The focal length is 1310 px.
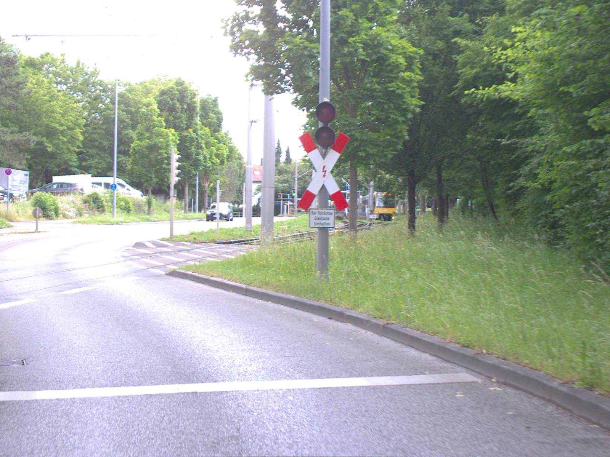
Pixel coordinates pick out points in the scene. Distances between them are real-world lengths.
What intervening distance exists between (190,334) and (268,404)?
529cm

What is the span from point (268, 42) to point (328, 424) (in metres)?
19.2

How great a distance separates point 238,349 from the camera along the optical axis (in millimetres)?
13516

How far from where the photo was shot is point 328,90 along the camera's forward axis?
3008 cm

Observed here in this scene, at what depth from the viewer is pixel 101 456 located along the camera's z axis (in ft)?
25.8

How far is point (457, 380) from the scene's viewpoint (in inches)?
431

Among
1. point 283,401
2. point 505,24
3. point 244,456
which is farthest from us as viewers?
point 505,24

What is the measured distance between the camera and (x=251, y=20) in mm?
28209

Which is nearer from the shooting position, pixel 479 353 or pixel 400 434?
pixel 400 434

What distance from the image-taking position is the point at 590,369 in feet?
32.1

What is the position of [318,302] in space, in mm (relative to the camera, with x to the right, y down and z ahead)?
(188, 1007, 17990)

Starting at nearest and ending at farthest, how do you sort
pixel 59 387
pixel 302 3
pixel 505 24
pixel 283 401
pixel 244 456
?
1. pixel 244 456
2. pixel 283 401
3. pixel 59 387
4. pixel 302 3
5. pixel 505 24

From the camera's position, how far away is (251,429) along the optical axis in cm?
868

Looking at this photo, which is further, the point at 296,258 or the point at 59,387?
the point at 296,258

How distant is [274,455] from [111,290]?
1455 cm

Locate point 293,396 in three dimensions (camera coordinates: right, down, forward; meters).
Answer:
(-0.09, 1.29, 10.06)

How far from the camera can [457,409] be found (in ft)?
31.2

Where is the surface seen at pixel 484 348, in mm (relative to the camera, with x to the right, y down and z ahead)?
(1634, 1083, 11882)

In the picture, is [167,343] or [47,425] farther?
[167,343]

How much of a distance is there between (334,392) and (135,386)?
169cm

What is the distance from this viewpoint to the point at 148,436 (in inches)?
337

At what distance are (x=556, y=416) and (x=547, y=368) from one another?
1.39 meters

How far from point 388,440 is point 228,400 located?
2007 mm
